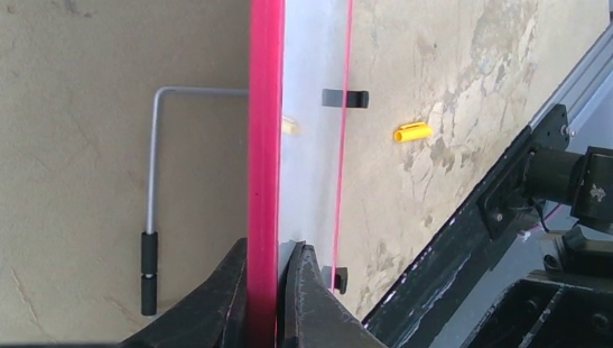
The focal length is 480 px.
Query: Determine whether the spot at pixel (541, 336) is located at a distance greater than 30 cm from the camera. Format: JSON
Result: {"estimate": false}
Query: Give the 3D distance separating the spot at pixel (588, 75) and the spot at pixel (488, 69). (Unit: cm) Format: JSON
Result: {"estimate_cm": 25.3}
Query: distance from camera to the spot at pixel (439, 122) (cm)? Format: JSON
Result: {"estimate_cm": 48.3}
Query: Can you tell how far the spot at pixel (379, 197) is from the camera (cm)? Format: JSON
Result: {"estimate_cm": 44.8}
Query: Which is the far one, the spot at pixel (96, 119) or the spot at pixel (588, 75)? Format: JSON
Result: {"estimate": "spot at pixel (588, 75)"}
Query: Give me the depth of the spot at pixel (598, 164). (Unit: cm) Format: JSON
Result: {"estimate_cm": 51.1}
